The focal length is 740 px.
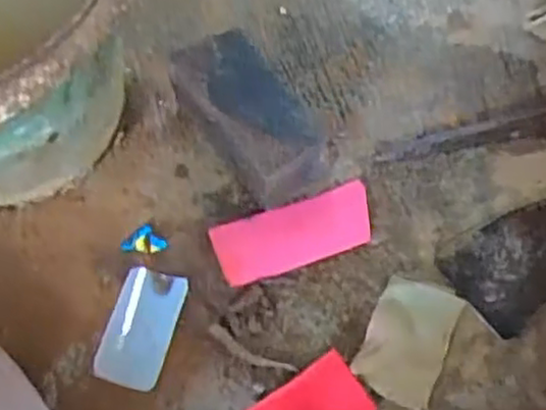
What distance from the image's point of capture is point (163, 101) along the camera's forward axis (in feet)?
1.84

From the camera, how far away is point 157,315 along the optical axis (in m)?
0.48

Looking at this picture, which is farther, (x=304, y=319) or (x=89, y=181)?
(x=89, y=181)

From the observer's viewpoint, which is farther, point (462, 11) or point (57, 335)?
point (462, 11)

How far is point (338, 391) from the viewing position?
0.45 m

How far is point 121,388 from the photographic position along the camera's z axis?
1.519 feet

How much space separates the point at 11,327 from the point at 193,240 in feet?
0.43

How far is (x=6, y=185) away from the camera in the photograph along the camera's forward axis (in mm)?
487

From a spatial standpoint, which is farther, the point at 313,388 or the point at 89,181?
the point at 89,181

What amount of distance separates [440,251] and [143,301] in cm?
19.9

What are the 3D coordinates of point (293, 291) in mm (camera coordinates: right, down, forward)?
(14, 57, 488)

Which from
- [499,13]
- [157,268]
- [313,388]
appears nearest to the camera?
[313,388]

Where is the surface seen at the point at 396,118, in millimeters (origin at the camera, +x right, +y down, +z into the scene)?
(91, -63, 544)

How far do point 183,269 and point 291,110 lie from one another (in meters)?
0.13

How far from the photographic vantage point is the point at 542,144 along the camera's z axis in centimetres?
53.0

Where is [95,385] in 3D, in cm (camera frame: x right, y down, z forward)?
(-11.0, 11.2, 46.5)

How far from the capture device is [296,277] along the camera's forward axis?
493mm

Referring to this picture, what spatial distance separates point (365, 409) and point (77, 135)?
24.9 centimetres

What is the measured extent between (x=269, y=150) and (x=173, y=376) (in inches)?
6.10

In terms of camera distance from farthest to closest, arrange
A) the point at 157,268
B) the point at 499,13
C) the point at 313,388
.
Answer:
1. the point at 499,13
2. the point at 157,268
3. the point at 313,388

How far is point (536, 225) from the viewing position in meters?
0.49

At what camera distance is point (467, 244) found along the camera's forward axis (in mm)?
493

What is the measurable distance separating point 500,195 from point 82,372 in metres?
0.30
